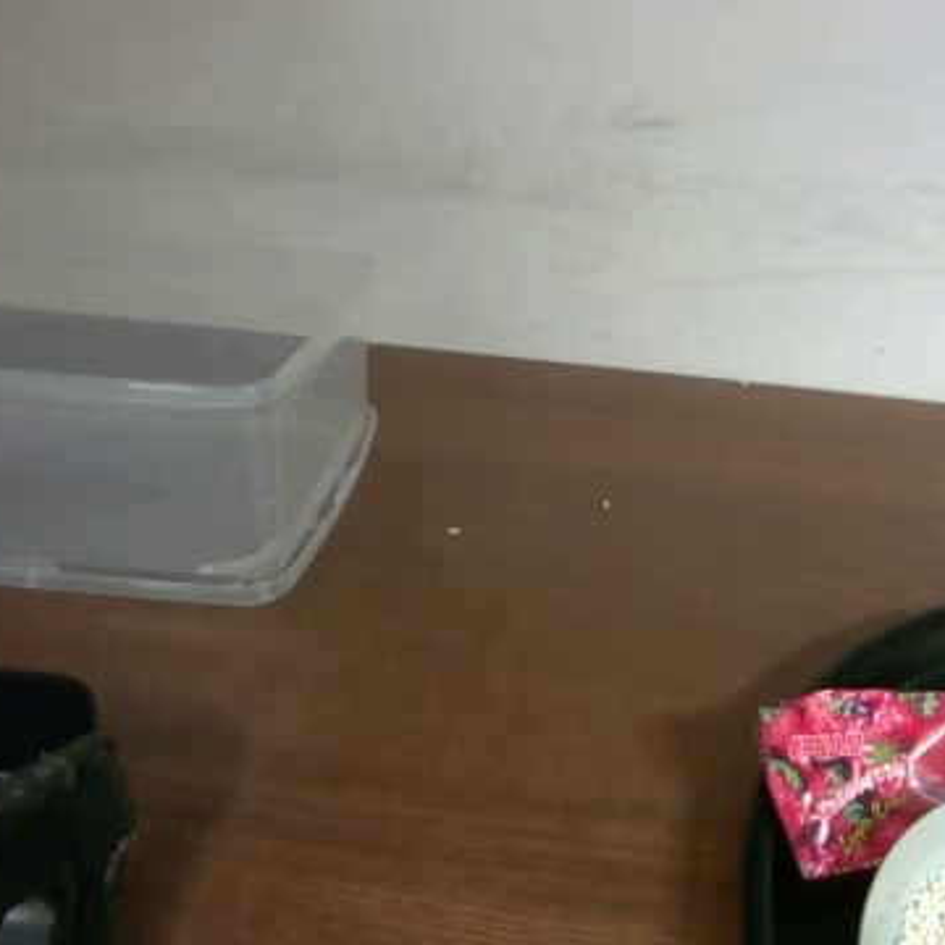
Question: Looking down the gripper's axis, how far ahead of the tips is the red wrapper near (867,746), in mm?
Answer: The red wrapper near (867,746): 157 mm.

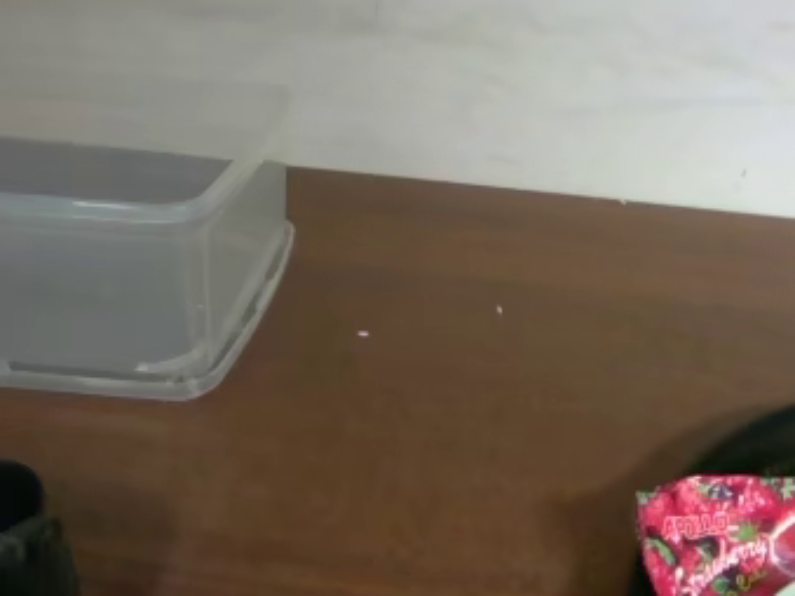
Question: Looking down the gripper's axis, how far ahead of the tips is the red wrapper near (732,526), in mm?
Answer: The red wrapper near (732,526): 157 mm.

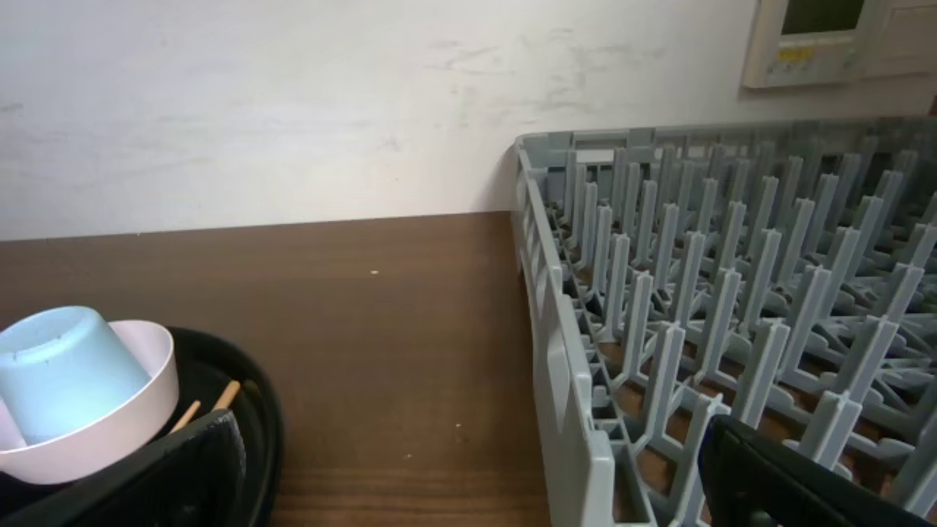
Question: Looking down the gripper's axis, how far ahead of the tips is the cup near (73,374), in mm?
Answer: The cup near (73,374): 155 mm.

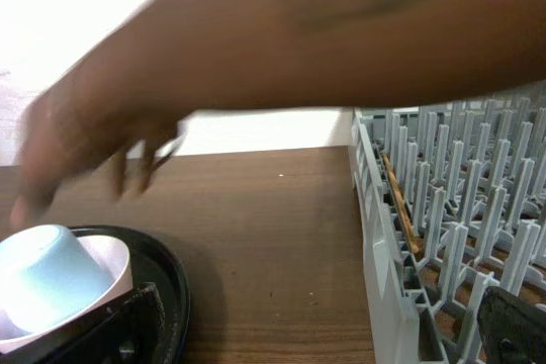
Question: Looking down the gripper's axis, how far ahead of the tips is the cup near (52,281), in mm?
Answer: The cup near (52,281): 153 mm.

